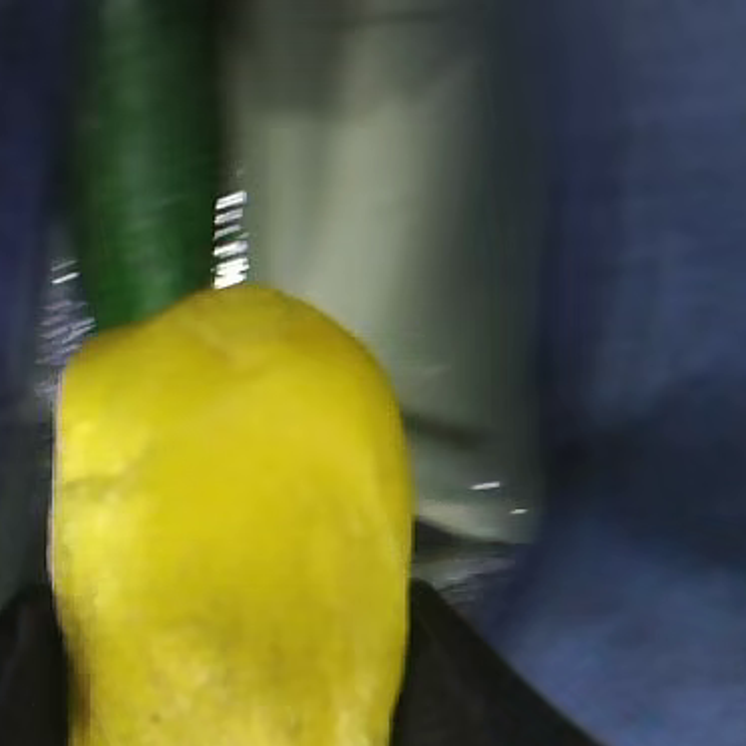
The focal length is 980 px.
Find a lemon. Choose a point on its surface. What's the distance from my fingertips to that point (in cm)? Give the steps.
Where the fingertips would meet: pixel (221, 650), depth ≈ 12.1 cm
Lemon: pixel (231, 570), depth ≈ 9.5 cm
Ahead = object depth - fingertip depth = 9.5 - 12.1 = -2.6 cm
Right of the fingertips ≈ 0.1 cm
Down from the fingertips ≈ -1.3 cm
Total distance = sqrt(ahead^2 + right^2 + down^2) = sqrt((-2.6)^2 + 0.1^2 + (-1.3)^2) = 2.9 cm
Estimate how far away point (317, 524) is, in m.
0.097
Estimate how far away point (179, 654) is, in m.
0.096
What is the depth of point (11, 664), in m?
0.095
